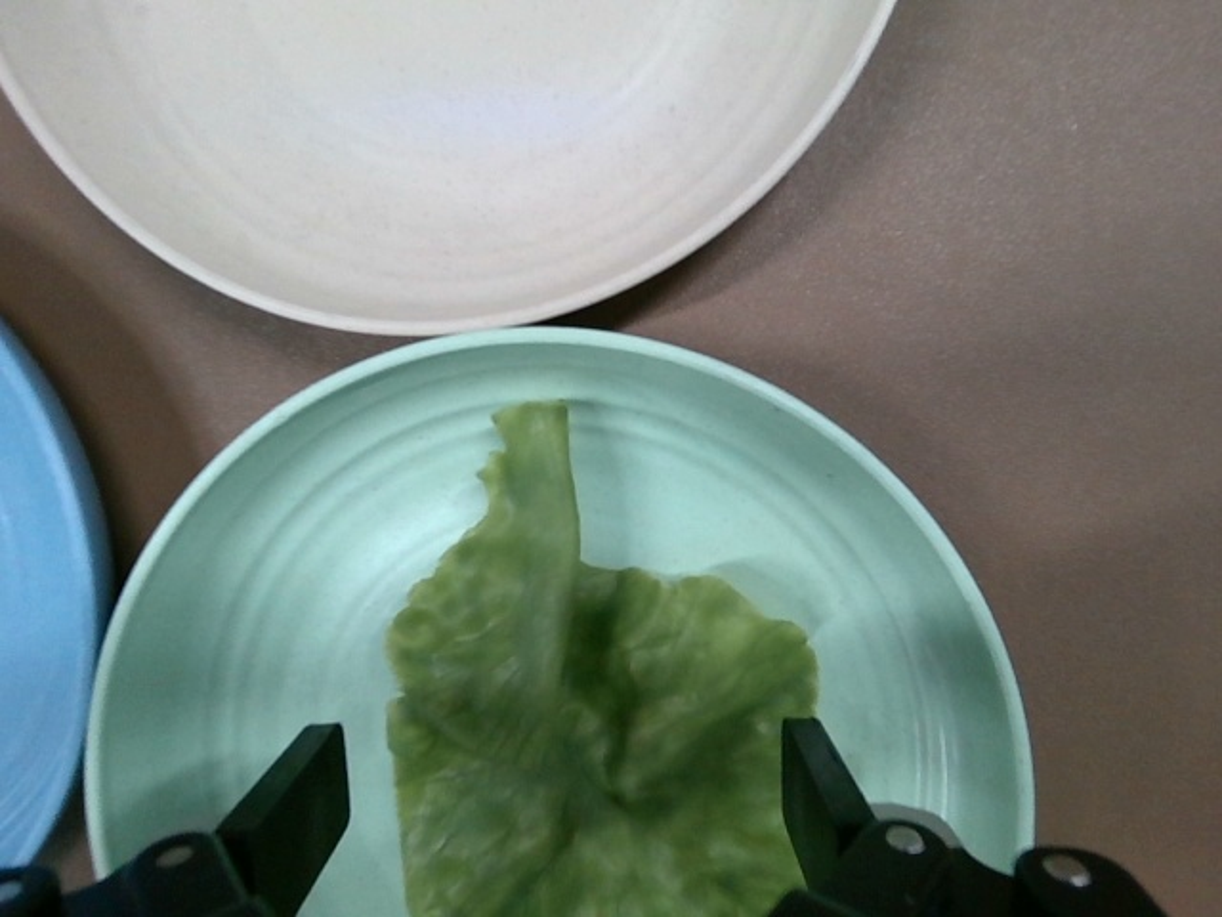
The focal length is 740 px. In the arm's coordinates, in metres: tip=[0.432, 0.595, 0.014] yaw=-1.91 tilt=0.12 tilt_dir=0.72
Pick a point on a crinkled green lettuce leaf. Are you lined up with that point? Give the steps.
Crinkled green lettuce leaf: pixel (592, 717)
Where the gripper would land: (567, 730)
Error right in the image ≈ 0.006 m
Error up in the image ≈ 0.003 m
Image right, in the arm's axes = (cos(yaw), sin(yaw)) = (cos(-1.91), sin(-1.91)) = (-0.333, -0.943)
Image up, in the arm's axes = (-sin(yaw), cos(yaw)) = (0.943, -0.333)
Move = error right × image right + error up × image up = 0.006 × (-0.333, -0.943) + 0.003 × (0.943, -0.333) = (0.001, -0.007) m
New position = tip + move = (0.432, 0.595) + (0.001, -0.007) = (0.433, 0.588) m
Length of the move = √(0.001² + (-0.007)²) = 0.007 m
Lined up (within 0.02 m)? 0.007 < 0.02, so yes
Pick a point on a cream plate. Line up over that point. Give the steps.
Cream plate: pixel (438, 153)
Where the gripper would land: (567, 730)
Error right in the image ≈ -0.027 m
Error up in the image ≈ 0.128 m
Image right, in the arm's axes = (cos(yaw), sin(yaw)) = (cos(-1.91), sin(-1.91)) = (-0.333, -0.943)
Image up, in the arm's axes = (-sin(yaw), cos(yaw)) = (0.943, -0.333)
Move = error right × image right + error up × image up = -0.027 × (-0.333, -0.943) + 0.128 × (0.943, -0.333) = (0.130, -0.017) m
New position = tip + move = (0.432, 0.595) + (0.130, -0.017) = (0.562, 0.578) m
Length of the move = √(0.130² + (-0.017)²) = 0.131 m
Already lined up (within 0.02 m)? 0.131 ≥ 0.02, so no
